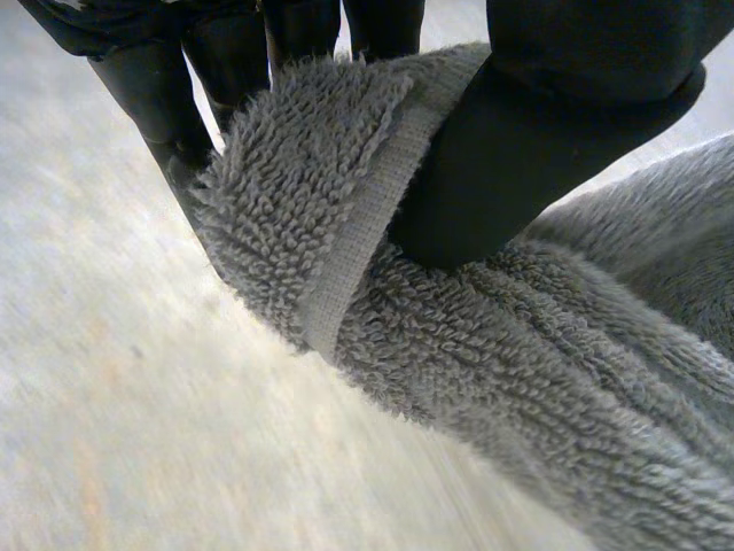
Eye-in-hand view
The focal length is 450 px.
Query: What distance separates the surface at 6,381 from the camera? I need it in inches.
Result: About 19.5in.
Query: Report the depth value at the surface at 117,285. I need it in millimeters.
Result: About 566mm.
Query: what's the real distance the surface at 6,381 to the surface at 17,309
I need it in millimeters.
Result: About 91mm.
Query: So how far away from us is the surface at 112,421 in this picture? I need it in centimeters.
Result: About 48.4cm.
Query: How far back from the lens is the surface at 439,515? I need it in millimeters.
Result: About 474mm.
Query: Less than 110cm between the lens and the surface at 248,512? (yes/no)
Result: Yes.
